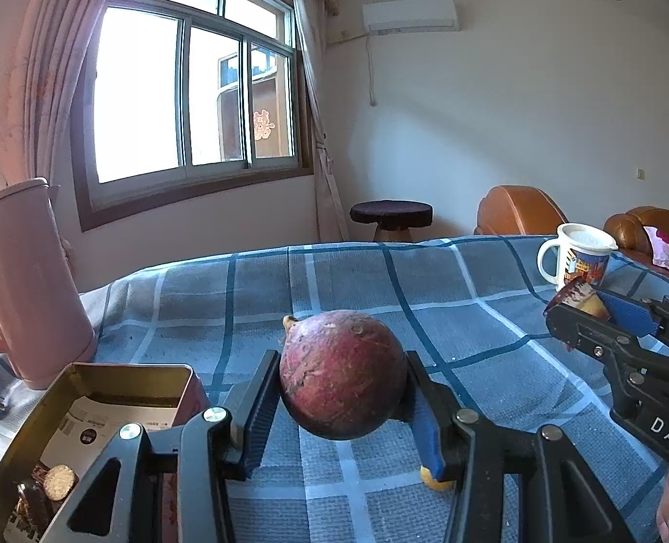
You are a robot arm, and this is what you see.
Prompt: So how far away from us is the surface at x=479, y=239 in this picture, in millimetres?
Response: 419 mm

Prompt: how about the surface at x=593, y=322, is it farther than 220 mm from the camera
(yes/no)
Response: No

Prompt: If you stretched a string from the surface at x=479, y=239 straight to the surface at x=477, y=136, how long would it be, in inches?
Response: 85.8 in

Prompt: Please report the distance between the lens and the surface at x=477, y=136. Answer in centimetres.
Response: 206.7 cm

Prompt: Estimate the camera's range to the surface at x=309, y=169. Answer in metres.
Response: 2.315 m

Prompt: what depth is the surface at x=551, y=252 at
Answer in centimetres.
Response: 38.3 cm

